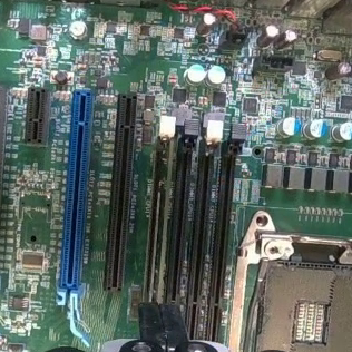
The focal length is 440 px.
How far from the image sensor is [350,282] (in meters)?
0.218

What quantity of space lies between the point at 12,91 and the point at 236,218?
0.397ft

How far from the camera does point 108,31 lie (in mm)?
204

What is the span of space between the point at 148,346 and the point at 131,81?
0.128 meters

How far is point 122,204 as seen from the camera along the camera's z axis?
0.201m

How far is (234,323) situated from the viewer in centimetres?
21.0

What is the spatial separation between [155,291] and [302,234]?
75mm

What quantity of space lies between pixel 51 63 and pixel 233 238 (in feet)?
0.389

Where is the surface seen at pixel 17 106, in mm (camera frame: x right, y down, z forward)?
(-74, -33, 198)

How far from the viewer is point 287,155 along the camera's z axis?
0.214 metres

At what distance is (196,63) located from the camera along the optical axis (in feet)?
0.686

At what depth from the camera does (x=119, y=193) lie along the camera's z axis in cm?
20.1

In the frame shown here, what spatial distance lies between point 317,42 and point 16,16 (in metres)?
0.141

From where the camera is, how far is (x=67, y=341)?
7.93 inches

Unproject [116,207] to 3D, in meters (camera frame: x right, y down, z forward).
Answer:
(-0.028, 0.015, 0.201)

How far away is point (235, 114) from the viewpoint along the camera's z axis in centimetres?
21.1

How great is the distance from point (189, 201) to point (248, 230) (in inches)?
1.25

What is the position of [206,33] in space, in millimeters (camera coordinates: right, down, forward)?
(14, -66, 209)
